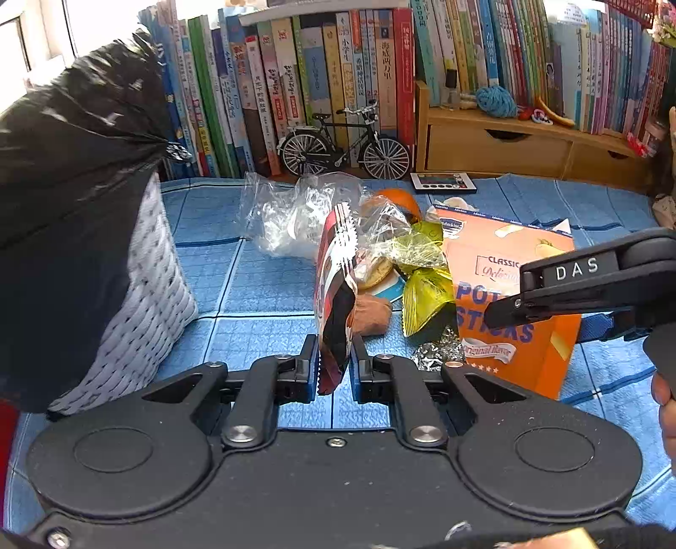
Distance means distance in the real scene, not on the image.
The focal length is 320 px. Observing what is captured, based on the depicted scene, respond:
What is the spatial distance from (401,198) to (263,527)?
33.0cm

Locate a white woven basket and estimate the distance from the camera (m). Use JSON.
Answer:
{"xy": [144, 295], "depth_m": 0.178}

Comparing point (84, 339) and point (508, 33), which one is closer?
point (84, 339)

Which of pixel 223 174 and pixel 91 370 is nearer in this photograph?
pixel 91 370

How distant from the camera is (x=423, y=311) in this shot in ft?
0.75

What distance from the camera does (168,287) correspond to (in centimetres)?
21.6

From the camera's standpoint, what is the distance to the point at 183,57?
0.985 feet

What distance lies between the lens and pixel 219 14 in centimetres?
27.7

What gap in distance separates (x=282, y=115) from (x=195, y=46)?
16.0cm

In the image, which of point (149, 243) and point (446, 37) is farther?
point (446, 37)

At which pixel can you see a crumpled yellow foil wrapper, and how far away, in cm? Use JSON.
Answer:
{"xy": [423, 291], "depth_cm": 23.9}

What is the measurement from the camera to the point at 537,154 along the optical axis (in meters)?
0.38

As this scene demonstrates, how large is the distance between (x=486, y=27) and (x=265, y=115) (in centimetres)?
34.5

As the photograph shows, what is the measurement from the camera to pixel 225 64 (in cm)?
33.1

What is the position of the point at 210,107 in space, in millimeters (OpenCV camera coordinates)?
(-173, -219, 371)

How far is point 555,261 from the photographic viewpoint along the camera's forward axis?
0.445 feet

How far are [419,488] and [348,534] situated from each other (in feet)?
0.05

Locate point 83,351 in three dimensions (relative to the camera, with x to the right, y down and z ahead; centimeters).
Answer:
(-14.1, 4.8, 13.0)

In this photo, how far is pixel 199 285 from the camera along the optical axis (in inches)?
12.16
